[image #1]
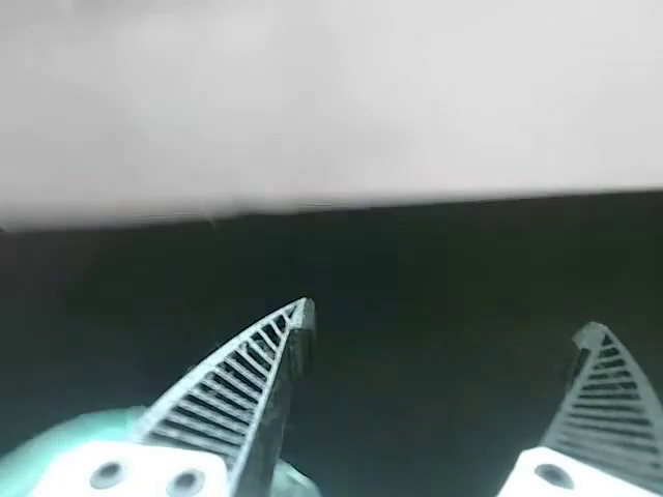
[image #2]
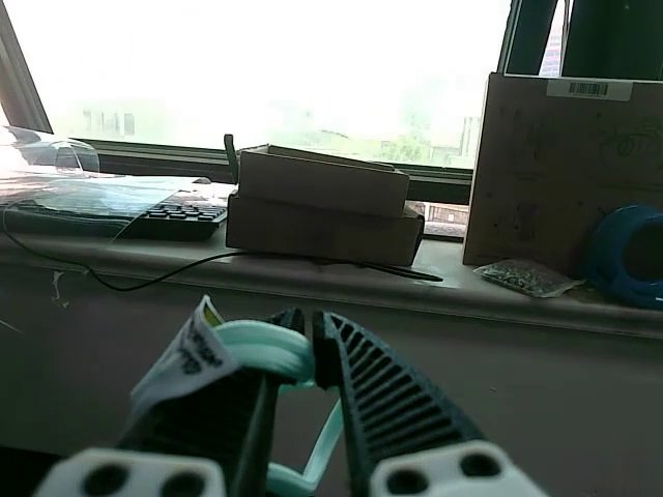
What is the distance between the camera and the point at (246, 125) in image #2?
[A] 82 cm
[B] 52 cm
[A] 82 cm

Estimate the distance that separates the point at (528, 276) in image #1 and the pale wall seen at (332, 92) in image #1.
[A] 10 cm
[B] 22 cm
[B] 22 cm

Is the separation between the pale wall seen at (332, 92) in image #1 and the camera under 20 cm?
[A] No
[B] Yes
[A] No

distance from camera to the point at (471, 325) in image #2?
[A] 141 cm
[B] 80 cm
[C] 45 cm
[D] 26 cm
[C] 45 cm

